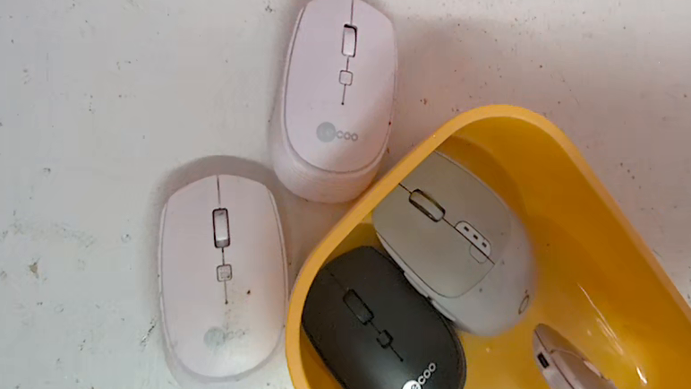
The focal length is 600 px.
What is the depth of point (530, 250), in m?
0.309
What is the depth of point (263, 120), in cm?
31.2
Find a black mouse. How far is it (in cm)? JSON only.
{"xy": [386, 342], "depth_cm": 29.9}
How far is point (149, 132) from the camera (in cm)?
29.5
